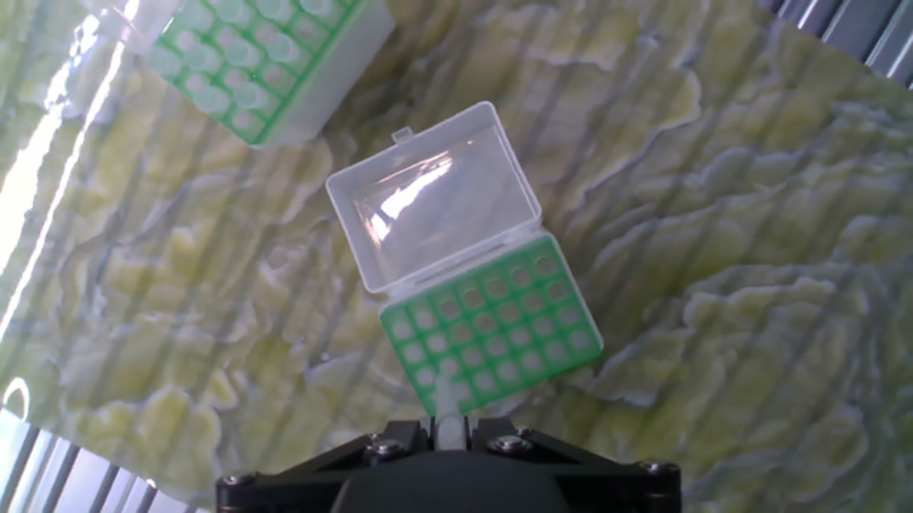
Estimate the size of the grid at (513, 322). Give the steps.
Real size ≈ 12.2 cm
Opposite edges: (407, 371), (578, 293)
Size in the image = √((578 − 407)² + (371 − 293)²) = 188 px
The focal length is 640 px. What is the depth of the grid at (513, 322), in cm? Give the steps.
Depth = focal length × real size / size in the image = 640 × 12.2 / 188 = 41.5 cm
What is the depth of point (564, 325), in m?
0.408
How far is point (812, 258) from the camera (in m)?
0.527
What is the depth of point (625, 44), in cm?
50.5
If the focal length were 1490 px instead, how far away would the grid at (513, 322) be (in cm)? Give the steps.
Depth = focal length × real size / size in the image = 1490 × 12.2 / 188 = 96.7 cm
